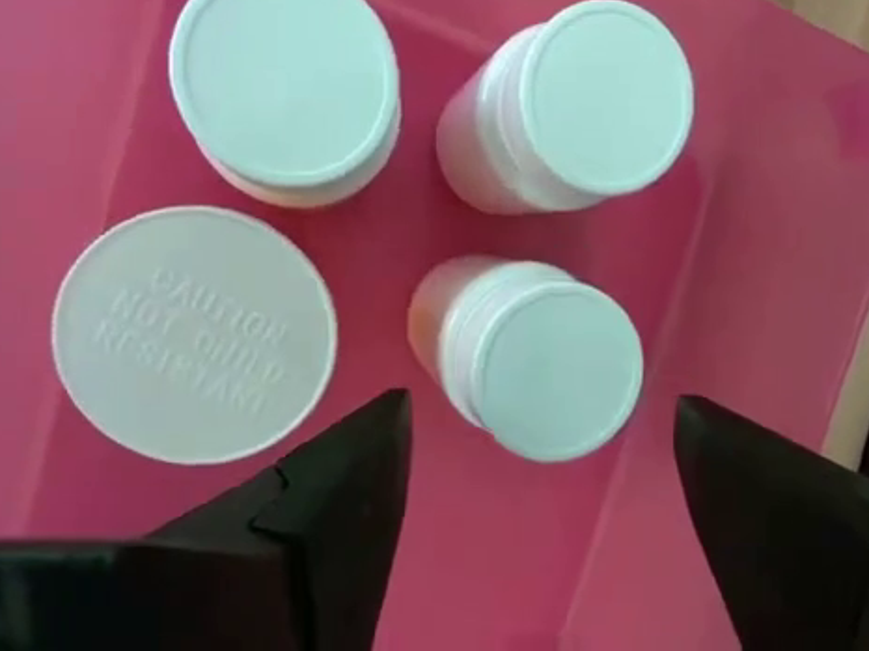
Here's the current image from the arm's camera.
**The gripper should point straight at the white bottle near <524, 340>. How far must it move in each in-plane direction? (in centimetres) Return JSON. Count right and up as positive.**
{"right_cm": -0.5, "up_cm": 1.2}

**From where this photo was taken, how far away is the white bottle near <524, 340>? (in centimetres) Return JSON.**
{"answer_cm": 11.6}

